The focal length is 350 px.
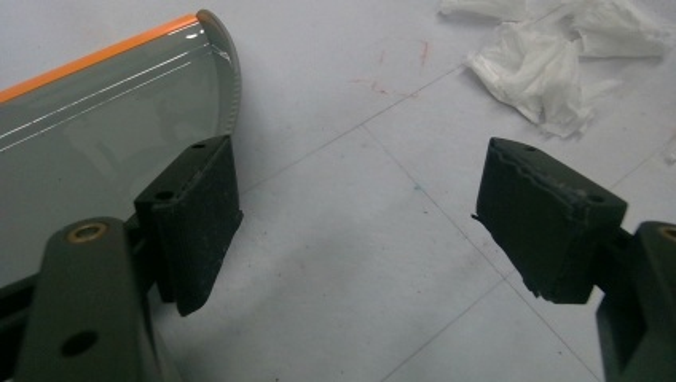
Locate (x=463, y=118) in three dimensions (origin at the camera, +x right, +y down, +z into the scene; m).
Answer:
(0.062, -0.035, 0.169)

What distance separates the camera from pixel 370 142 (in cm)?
16.4

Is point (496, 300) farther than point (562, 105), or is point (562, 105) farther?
point (562, 105)

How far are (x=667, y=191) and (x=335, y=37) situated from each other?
175mm

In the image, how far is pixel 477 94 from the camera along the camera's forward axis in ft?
0.575

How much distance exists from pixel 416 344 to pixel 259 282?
0.063 m

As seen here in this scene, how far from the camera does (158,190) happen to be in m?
0.076

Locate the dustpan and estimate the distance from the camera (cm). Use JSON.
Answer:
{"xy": [98, 134], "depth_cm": 17.0}

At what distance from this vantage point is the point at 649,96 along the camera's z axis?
16.9cm

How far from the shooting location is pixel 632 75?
176 millimetres

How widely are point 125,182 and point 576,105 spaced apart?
20.9 centimetres

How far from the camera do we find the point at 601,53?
179 millimetres

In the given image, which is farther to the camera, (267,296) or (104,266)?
(267,296)

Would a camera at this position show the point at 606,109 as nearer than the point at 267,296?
No

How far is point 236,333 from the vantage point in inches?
4.96

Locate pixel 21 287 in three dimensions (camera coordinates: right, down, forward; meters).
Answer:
(-0.059, 0.018, 0.064)

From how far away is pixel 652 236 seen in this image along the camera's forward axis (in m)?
0.068
